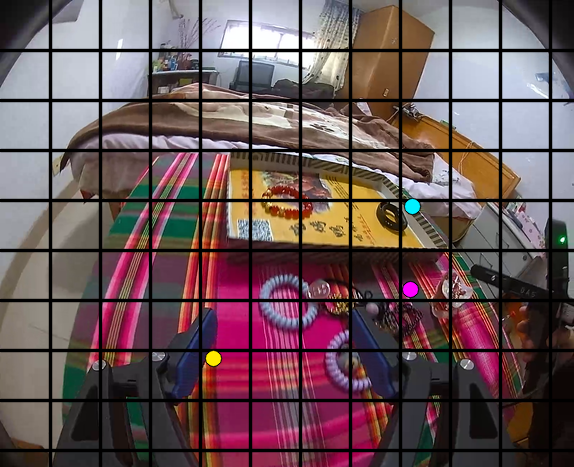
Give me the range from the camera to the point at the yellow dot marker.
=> 0.145 m.
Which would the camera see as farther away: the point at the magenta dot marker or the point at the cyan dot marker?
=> The point at the cyan dot marker.
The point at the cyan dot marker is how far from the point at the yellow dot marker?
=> 0.397 m.
